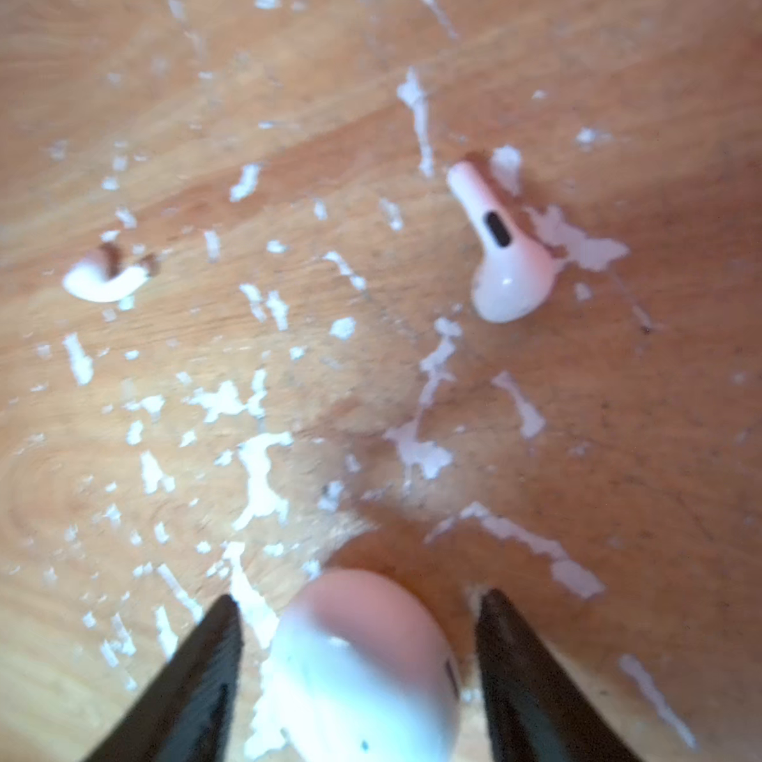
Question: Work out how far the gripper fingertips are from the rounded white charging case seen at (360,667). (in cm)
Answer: The fingertips are 1.3 centimetres from the rounded white charging case seen at (360,667).

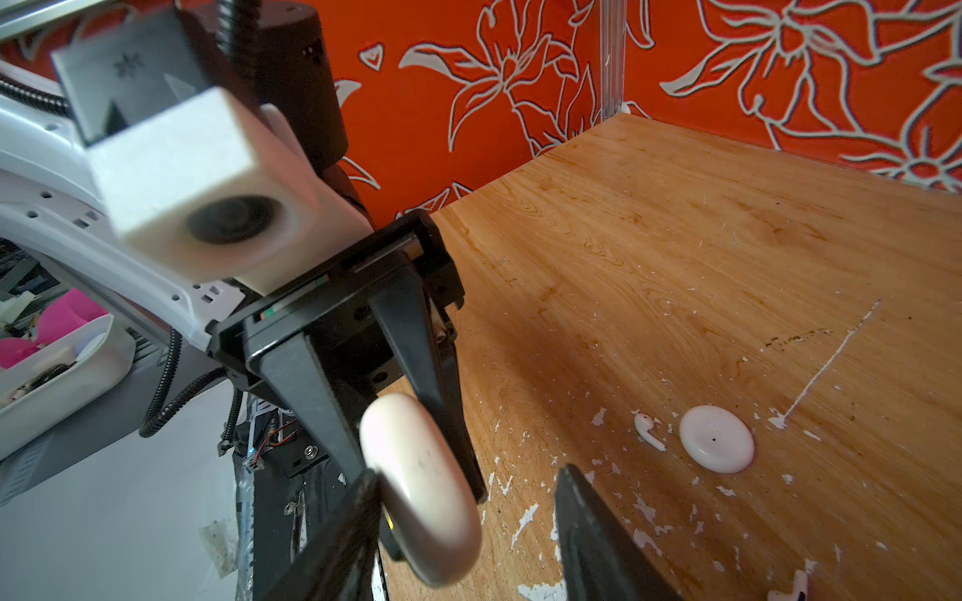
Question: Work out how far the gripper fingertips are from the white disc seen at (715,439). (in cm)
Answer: The fingertips are 26.8 centimetres from the white disc seen at (715,439).

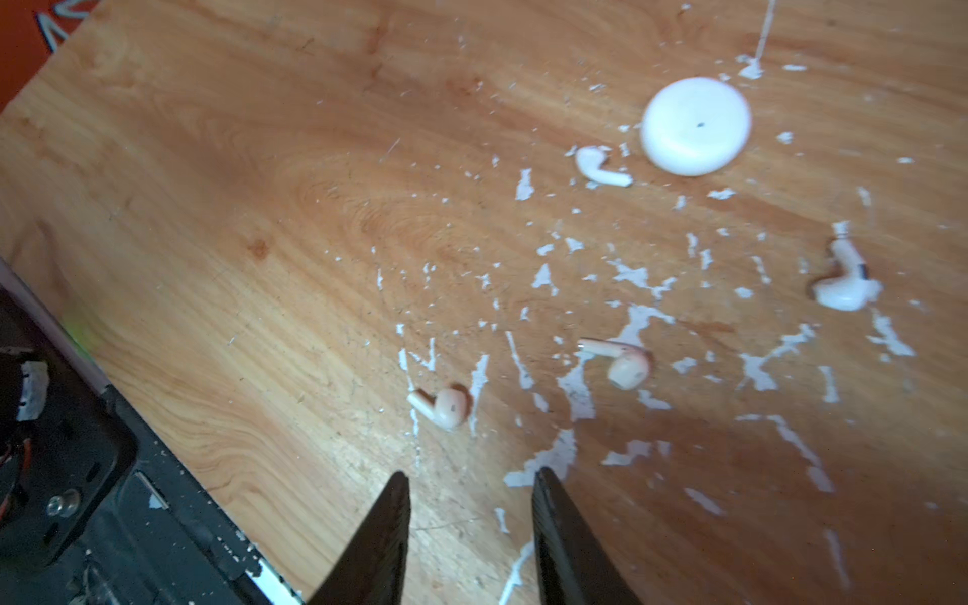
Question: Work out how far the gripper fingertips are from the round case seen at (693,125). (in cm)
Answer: The fingertips are 18.4 centimetres from the round case seen at (693,125).

